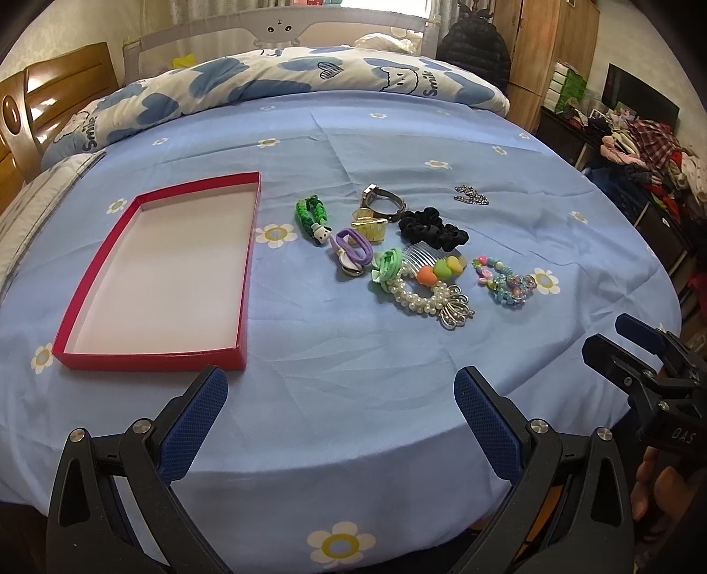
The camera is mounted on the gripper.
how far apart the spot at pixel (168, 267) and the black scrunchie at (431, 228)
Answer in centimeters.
28.7cm
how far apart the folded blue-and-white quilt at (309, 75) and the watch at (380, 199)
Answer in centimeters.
69.9cm
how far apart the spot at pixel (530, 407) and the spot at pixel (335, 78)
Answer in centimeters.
100.3cm
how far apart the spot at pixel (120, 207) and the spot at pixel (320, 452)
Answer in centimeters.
48.7cm
